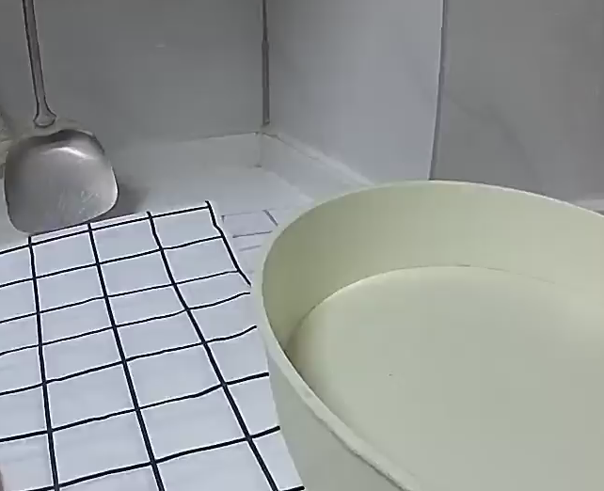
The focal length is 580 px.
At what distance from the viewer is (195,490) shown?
0.233 meters

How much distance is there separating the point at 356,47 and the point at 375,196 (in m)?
0.169

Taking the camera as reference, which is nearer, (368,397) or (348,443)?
(348,443)

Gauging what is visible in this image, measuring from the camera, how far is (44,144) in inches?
17.58

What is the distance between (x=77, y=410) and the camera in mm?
276

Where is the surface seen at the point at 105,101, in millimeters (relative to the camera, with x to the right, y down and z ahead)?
(-183, -150, 538)

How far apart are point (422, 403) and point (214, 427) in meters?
0.103

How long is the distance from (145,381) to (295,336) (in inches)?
3.35

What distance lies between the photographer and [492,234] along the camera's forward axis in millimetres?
377

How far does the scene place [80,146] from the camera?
46.0 centimetres

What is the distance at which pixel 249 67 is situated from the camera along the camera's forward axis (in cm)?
59.5

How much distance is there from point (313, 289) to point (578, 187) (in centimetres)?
30.8

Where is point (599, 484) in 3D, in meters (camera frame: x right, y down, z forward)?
(0.142, 0.098, 0.226)

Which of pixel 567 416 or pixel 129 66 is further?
pixel 129 66

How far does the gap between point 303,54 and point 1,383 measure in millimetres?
393

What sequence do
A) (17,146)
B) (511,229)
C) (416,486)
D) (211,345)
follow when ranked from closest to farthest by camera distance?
1. (416,486)
2. (211,345)
3. (511,229)
4. (17,146)

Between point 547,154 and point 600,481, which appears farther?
point 547,154

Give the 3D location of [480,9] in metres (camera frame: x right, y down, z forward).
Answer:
(0.125, -0.169, 0.366)

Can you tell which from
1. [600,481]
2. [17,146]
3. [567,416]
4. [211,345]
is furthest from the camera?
[17,146]

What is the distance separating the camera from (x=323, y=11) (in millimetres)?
485

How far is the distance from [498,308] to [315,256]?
0.390 ft

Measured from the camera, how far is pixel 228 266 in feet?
1.352

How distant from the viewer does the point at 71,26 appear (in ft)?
1.612
